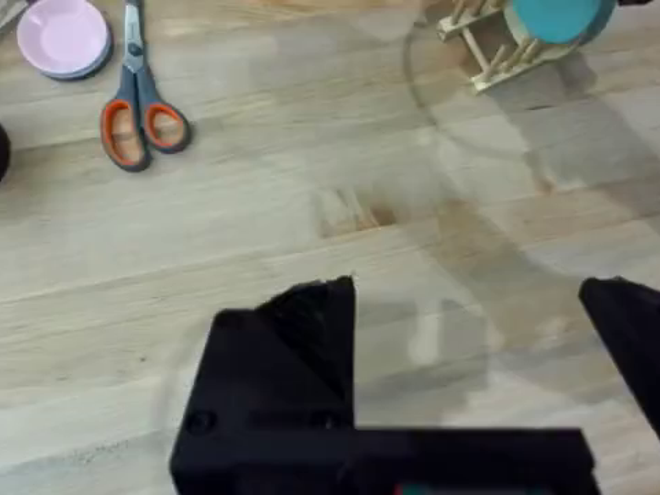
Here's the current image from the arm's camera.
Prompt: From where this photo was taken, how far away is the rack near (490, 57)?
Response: From where the picture was taken, the rack near (490, 57) is about 51.5 cm away.

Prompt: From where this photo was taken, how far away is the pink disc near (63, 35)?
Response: From where the picture was taken, the pink disc near (63, 35) is about 48.7 cm away.

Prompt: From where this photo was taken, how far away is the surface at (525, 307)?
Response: From where the picture was taken, the surface at (525, 307) is about 47.3 cm away.

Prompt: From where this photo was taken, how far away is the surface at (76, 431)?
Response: From where the picture was taken, the surface at (76, 431) is about 43.9 cm away.

